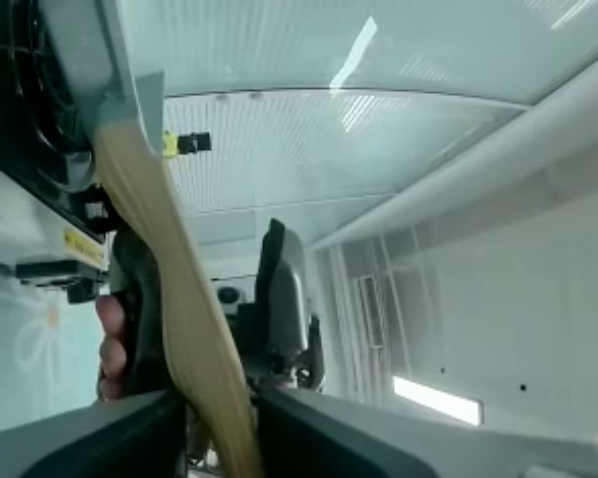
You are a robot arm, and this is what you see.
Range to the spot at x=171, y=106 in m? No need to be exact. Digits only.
0.8

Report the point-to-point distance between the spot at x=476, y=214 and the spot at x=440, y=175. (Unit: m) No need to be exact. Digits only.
1.0

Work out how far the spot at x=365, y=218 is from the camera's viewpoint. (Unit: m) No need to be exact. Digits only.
2.5

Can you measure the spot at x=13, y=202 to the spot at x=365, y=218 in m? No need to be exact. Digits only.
2.5

